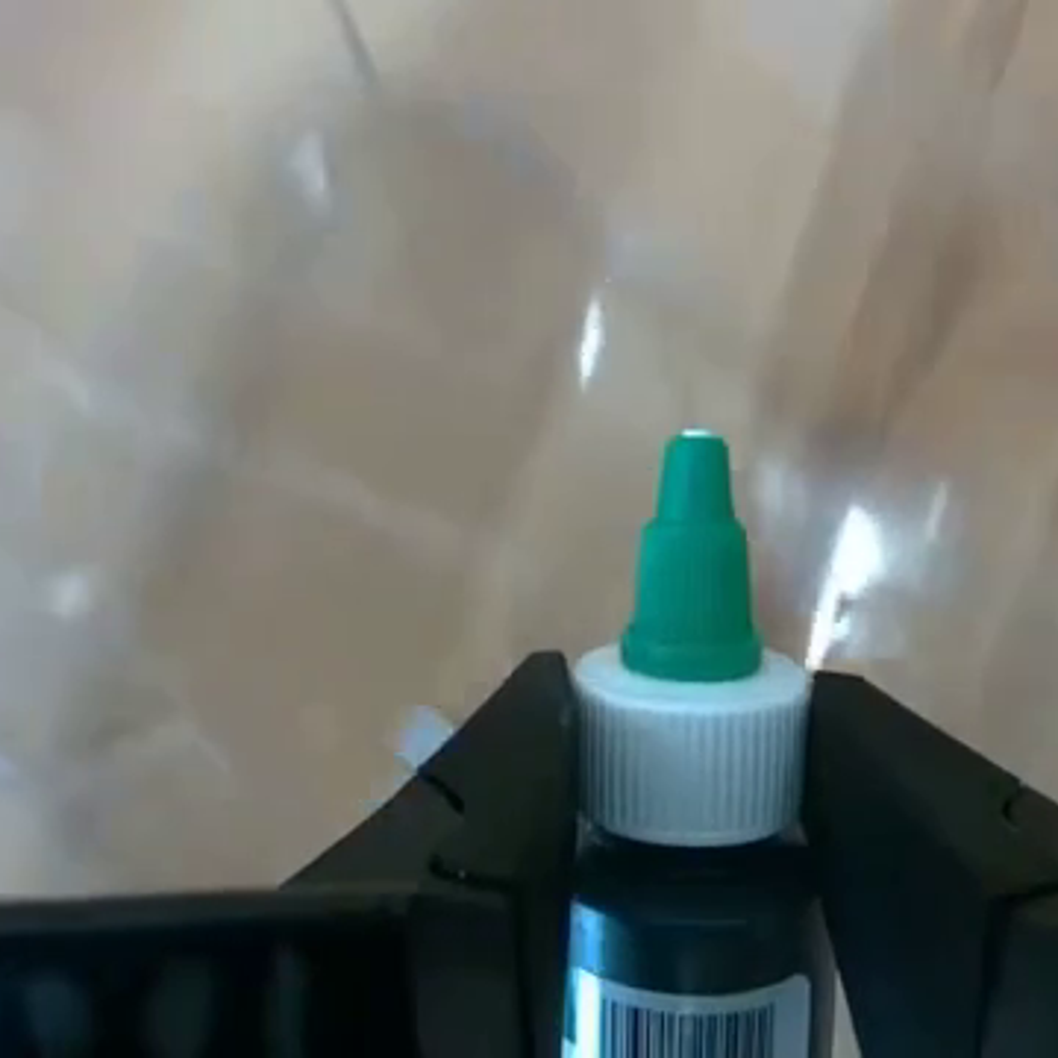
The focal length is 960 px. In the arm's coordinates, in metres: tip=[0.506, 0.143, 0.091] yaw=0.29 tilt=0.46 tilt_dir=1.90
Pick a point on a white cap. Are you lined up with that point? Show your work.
White cap: at (686, 745)
Spot straight below the gripper: (701, 704)
Error right in the picture ≈ -0.003 m
Error up in the picture ≈ -0.002 m
Picture right, in the arm's axes = (cos(yaw), sin(yaw)) = (cos(0.29), sin(0.29)) = (0.958, 0.286)
Picture up, in the arm's axes = (-sin(yaw), cos(yaw)) = (-0.286, 0.958)
Move = error right * picture right + error up * picture up = -0.003 * (0.958, 0.286) + (-0.002) * (-0.286, 0.958) = (-0.002, -0.003) m
Goal = tip + move = (0.506, 0.143) + (-0.002, -0.003) = (0.504, 0.140) m
Length of the move = sqrt((-0.002)^2 + (-0.003)^2) = 0.004 m
Lined up (within 0.02 m)? 0.004 < 0.02, so yes
